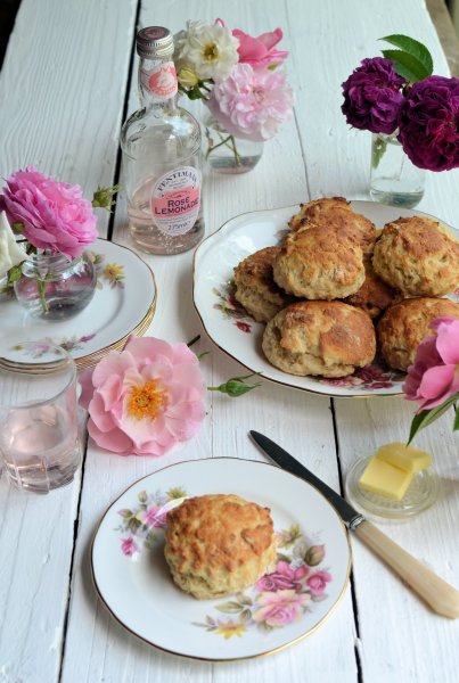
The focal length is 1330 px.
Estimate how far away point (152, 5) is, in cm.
141.4
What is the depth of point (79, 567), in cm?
82.3
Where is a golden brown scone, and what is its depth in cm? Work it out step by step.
Pixel: (320, 339)
Edge pixels: (263, 339), (375, 338)
Apparent span = √((375 − 263)² + (339 − 338)²) = 112 px
Physical span ≈ 7.7 cm
Depth = focal length × physical span ÷ apparent span = 1330 × 7.7 ÷ 112 = 91.4 cm
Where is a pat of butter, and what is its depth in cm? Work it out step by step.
Pixel: (404, 457)
Edge pixels: (378, 450), (431, 463)
Apparent span = √((431 − 378)² + (463 − 450)²) = 55 px
Physical span ≈ 3.5 cm
Depth = focal length × physical span ÷ apparent span = 1330 × 3.5 ÷ 55 = 84.6 cm
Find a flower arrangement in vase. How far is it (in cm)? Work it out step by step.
Pixel: (234, 89)
Edge pixels: (215, 21), (255, 164)
Apparent span = √((255 − 215)² + (164 − 21)²) = 148 px
Physical span ≈ 12.3 cm
Depth = focal length × physical span ÷ apparent span = 1330 × 12.3 ÷ 148 = 110.5 cm
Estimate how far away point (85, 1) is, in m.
1.427
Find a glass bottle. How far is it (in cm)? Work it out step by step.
Pixel: (162, 156)
Edge pixels: (153, 26), (169, 252)
Apparent span = √((169 − 153)² + (252 − 26)²) = 227 px
Physical span ≈ 17.7 cm
Depth = focal length × physical span ÷ apparent span = 1330 × 17.7 ÷ 227 = 103.7 cm
